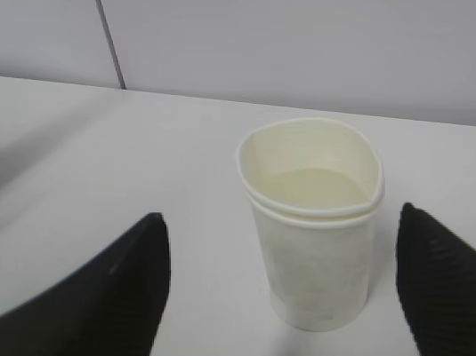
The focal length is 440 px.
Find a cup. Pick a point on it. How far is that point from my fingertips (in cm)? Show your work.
Where the fingertips would meet: pixel (282, 238), depth ≈ 12.1 cm
Cup: pixel (311, 172), depth ≈ 24.3 cm
Forward = object depth - fingertip depth = 24.3 - 12.1 = 12.2 cm
Right of the fingertips ≈ 1.5 cm
Down from the fingertips ≈ -1.1 cm
Total distance = sqrt(forward^2 + right^2 + down^2) = sqrt(12.2^2 + 1.5^2 + (-1.1)^2) = 12.3 cm
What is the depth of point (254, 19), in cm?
41.4
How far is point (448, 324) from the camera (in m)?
0.090
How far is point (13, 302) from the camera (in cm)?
25.9
